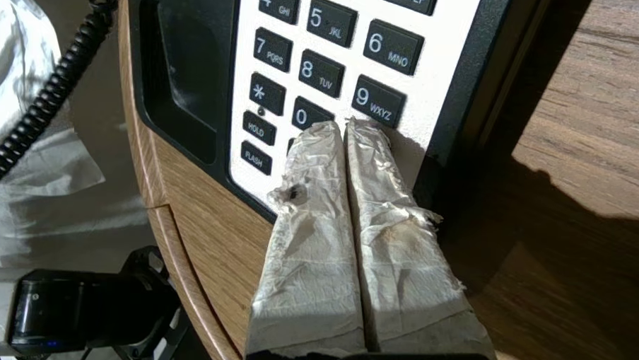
In camera coordinates, the spot at 476,138 has a depth of 120mm.
In this photo, of the spot at 104,124 and the keypad at 328,28, the more distant one is the spot at 104,124.
The Euclidean distance from the keypad at 328,28 to the spot at 167,109 measures 101mm.
As the crow flies, the spot at 104,124 to the spot at 37,177 is 97mm.
Seen from the camera, the spot at 83,221 lies at a depth of 613mm.
From the lens, the spot at 280,333 is about 74mm away.
The range from the camera to the spot at 167,109 is 196mm.
The distance from the camera to the spot at 37,177 is 516mm.
